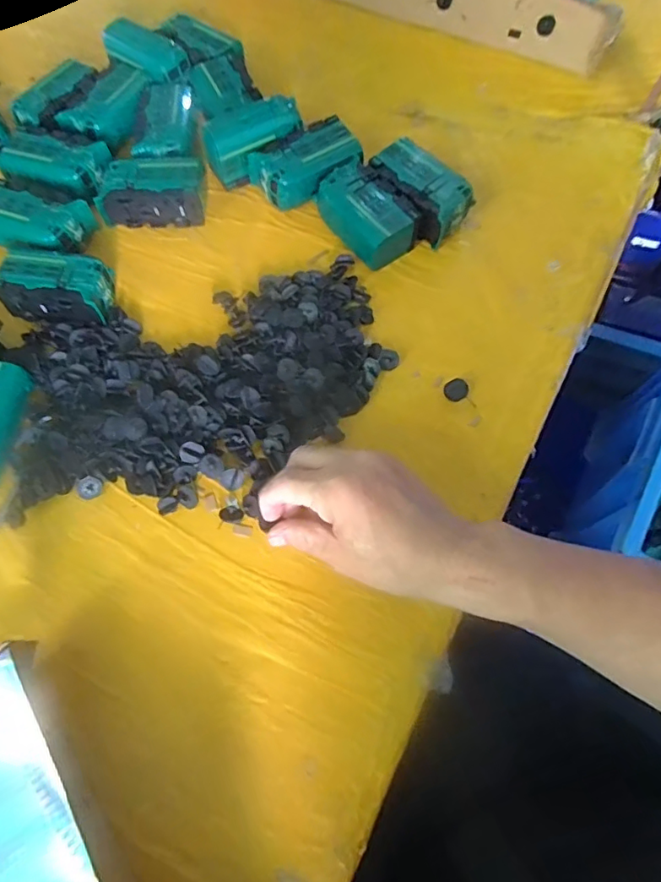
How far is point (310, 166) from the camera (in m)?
0.472
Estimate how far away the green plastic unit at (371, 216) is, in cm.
46.6
